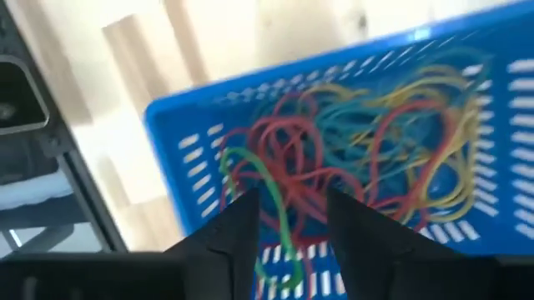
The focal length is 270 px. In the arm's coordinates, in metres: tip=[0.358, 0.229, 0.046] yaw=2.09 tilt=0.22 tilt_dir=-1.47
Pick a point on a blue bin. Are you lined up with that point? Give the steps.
Blue bin: at (192, 117)
Going straight down, the gripper lands at: (301, 171)
Offset right in the picture: about -0.053 m
Offset up in the picture: about 0.028 m
Picture right, in the arm's axes = (cos(yaw), sin(yaw)) = (cos(2.09), sin(2.09)) = (-0.496, 0.868)
Picture up, in the arm's axes = (-sin(yaw), cos(yaw)) = (-0.868, -0.496)
Move = offset right * picture right + offset up * picture up = -0.053 * (-0.496, 0.868) + 0.028 * (-0.868, -0.496) = (0.002, -0.060) m
Goal = tip + move = (0.358, 0.229) + (0.002, -0.060) = (0.360, 0.169) m
Distance to move = sqrt(0.002^2 + (-0.060)^2) = 0.060 m
Lined up (within 0.02 m)? 0.060 >= 0.02, so no
